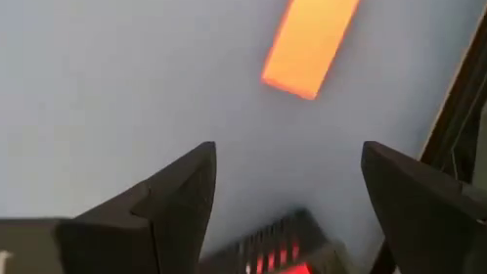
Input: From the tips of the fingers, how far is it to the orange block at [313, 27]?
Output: About 0.070 meters
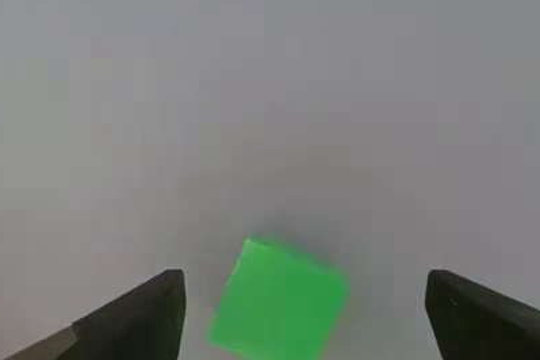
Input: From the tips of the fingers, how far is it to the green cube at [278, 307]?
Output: About 0.012 meters
